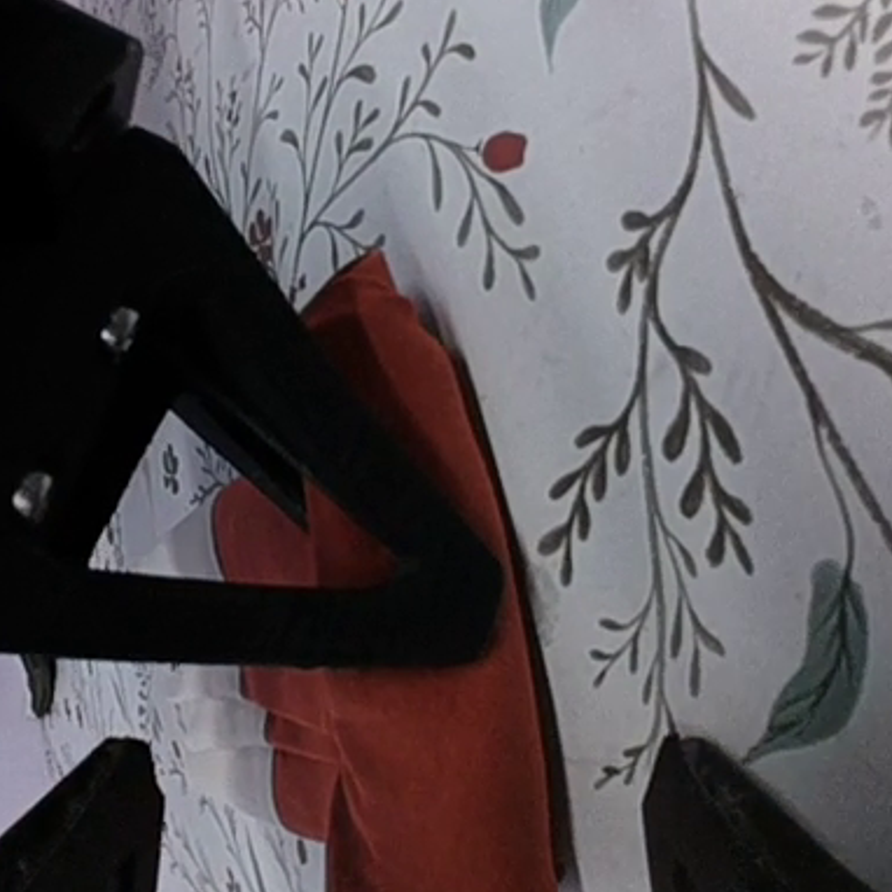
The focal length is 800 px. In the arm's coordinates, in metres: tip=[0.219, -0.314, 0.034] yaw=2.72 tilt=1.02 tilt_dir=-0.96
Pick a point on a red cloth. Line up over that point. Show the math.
Red cloth: pixel (412, 767)
Going straight down, the gripper lands at: (505, 748)
Error right in the picture ≈ -0.008 m
Error up in the picture ≈ -0.004 m
Picture right, in the arm's axes = (cos(yaw), sin(yaw)) = (cos(2.72), sin(2.72)) = (-0.912, 0.409)
Picture up, in the arm's axes = (-sin(yaw), cos(yaw)) = (-0.409, -0.912)
Move = error right · picture right + error up · picture up = -0.008 · (-0.912, 0.409) + (-0.004) · (-0.409, -0.912) = (0.009, 0.000) m
Goal = tip + move = (0.219, -0.314) + (0.009, 0.000) = (0.228, -0.314) m
Distance to move = √(0.009² + 0.000²) = 0.009 m
Lined up before the move (within 0.02 m)? 0.009 < 0.02, so yes
